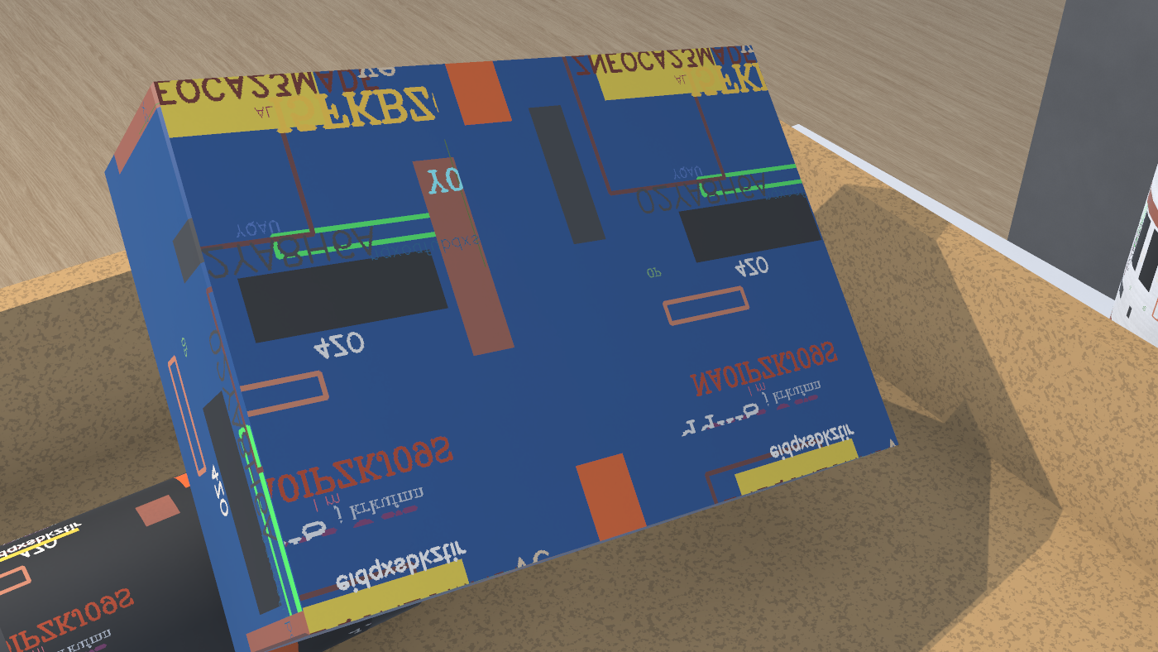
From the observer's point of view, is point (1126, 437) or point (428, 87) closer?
point (428, 87)

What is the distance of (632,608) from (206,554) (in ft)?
0.463

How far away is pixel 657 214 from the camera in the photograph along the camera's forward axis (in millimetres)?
406

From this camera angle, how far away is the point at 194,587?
0.364m

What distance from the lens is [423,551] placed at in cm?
33.1

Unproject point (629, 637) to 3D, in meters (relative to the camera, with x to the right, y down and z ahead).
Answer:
(0.016, 0.100, 0.425)

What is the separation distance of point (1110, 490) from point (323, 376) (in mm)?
276

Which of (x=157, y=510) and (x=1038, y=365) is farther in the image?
(x=1038, y=365)

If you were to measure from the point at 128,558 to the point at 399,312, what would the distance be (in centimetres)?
10.2

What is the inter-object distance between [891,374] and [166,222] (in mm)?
300

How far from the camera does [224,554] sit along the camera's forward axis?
1.141ft

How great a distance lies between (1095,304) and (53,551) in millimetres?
435

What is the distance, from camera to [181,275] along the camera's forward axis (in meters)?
0.339

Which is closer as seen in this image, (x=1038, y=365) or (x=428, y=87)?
(x=428, y=87)

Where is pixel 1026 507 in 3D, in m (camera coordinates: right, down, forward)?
(0.160, 0.065, 0.474)

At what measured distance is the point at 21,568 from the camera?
14.06 inches

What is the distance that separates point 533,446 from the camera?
14.06 inches

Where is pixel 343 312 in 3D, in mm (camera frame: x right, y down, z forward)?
(-60, -4, 341)

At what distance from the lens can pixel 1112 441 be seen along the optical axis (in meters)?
0.444

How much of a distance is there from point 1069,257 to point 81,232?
6.078 ft

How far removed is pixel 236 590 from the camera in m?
0.344
